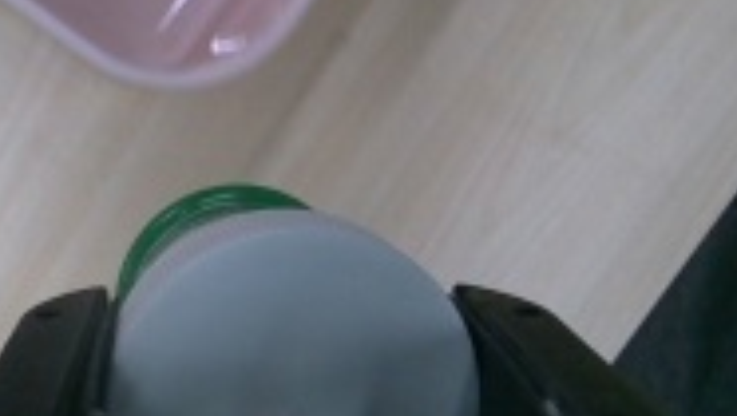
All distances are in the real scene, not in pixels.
What is the distance between pixel (45, 9) and pixel (731, 263), measured point to point? Roughly is fine. -> 312mm
What is the distance between pixel (318, 108) and pixel (521, 338), measured point to point? Roughly is fine. -> 203mm
What is the distance between pixel (231, 402) and pixel (465, 208), measured point to point? Roughly is fine. -> 226mm
distance from camera to pixel (521, 338)? Roughly is fine. -> 94mm
